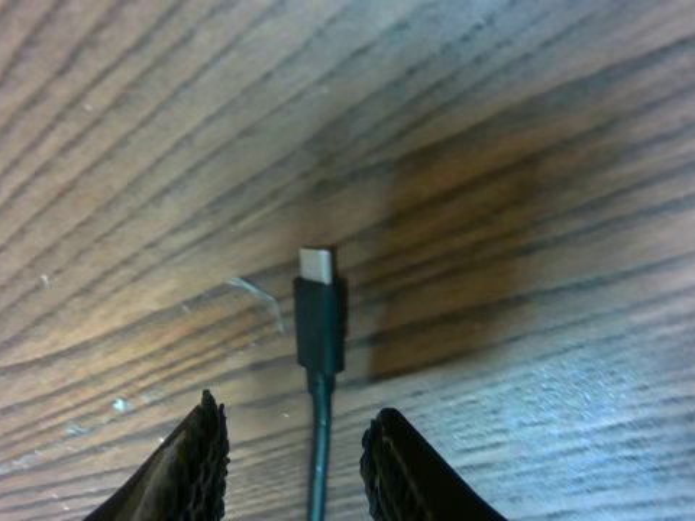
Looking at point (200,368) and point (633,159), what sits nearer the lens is point (633,159).
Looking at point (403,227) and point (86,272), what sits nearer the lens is point (403,227).
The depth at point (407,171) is 9.6 cm.
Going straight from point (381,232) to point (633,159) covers 4.7 cm.
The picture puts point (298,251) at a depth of 10.6 cm.
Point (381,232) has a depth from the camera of 10.1 cm.
